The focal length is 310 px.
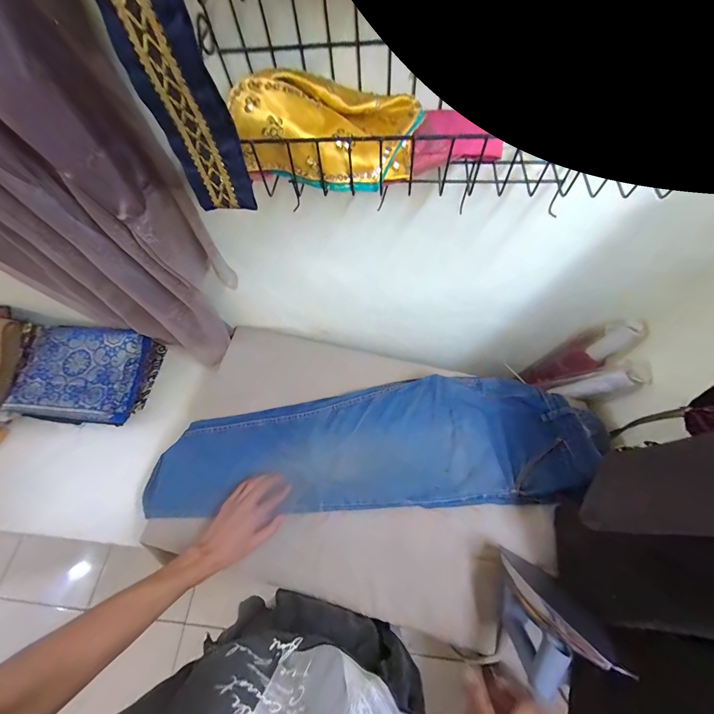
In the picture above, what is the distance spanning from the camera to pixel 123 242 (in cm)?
45.8

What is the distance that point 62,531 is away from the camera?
0.737 meters

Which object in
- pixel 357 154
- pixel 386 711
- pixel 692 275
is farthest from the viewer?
pixel 692 275

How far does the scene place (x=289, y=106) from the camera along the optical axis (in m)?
0.247

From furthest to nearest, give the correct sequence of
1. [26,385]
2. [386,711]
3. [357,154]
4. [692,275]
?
[26,385] → [692,275] → [386,711] → [357,154]

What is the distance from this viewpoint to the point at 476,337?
69.1cm

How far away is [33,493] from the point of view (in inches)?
29.50

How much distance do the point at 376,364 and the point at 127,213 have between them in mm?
566

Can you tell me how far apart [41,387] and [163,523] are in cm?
50.0

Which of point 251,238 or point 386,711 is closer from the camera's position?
point 386,711

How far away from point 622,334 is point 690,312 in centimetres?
9.8

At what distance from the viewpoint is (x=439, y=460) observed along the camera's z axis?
60.6 cm

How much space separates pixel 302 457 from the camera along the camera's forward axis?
0.613 m

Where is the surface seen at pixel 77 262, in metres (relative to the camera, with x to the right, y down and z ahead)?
(-0.469, -0.159, 0.518)

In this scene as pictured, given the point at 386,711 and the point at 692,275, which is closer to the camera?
the point at 386,711

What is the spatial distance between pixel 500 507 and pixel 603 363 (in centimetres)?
34.7

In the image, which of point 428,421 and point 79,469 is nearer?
point 428,421

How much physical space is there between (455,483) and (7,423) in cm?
112.4

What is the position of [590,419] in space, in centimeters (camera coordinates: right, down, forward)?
(44.4, 11.9, 58.5)

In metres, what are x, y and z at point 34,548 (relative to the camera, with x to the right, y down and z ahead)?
(-1.438, 0.851, 1.373)

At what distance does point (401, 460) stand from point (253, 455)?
29.3cm

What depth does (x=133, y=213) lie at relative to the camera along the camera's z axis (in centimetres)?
38.7

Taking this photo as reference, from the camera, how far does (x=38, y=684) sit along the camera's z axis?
29.8 cm
